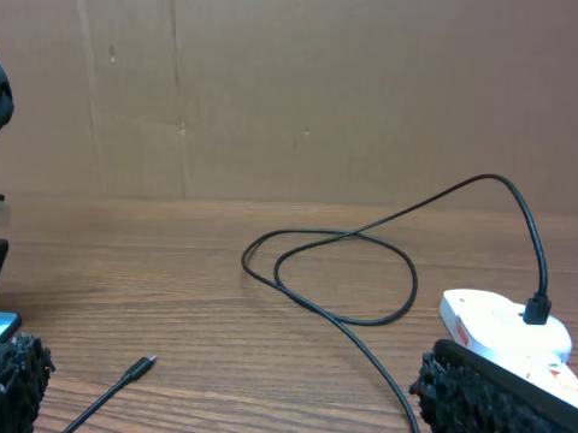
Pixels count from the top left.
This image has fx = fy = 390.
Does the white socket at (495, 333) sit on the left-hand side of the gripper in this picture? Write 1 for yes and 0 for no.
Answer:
0
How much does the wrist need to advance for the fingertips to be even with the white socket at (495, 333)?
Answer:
approx. 0.159 m
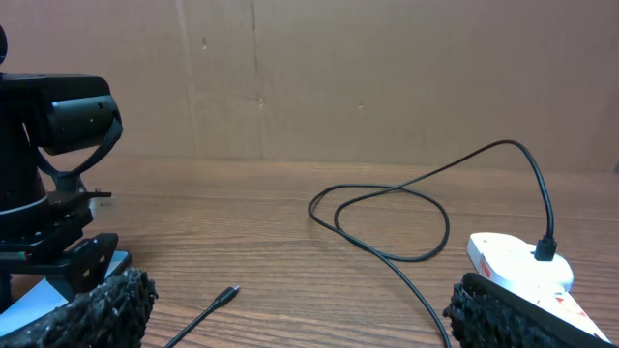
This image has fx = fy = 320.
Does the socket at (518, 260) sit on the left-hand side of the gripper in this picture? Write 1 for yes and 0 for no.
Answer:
0
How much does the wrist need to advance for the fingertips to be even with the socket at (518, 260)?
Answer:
approx. 0.175 m
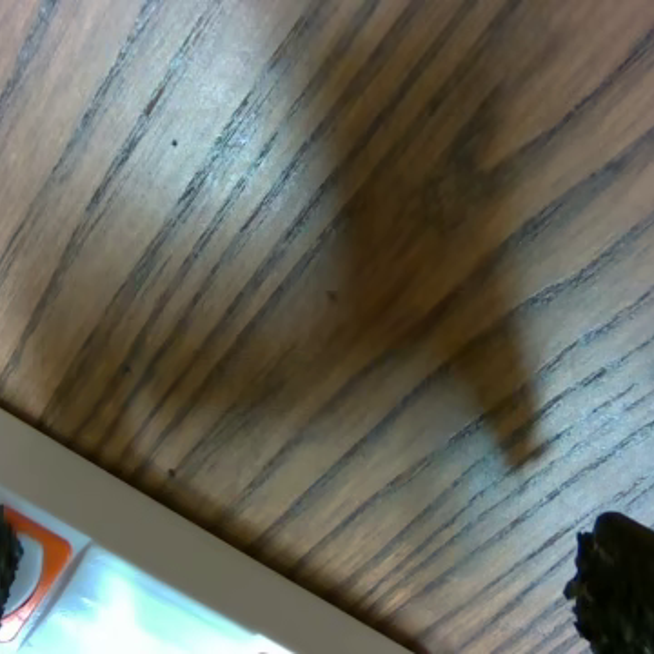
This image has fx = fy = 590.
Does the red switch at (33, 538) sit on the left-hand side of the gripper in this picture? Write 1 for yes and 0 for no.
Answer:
1
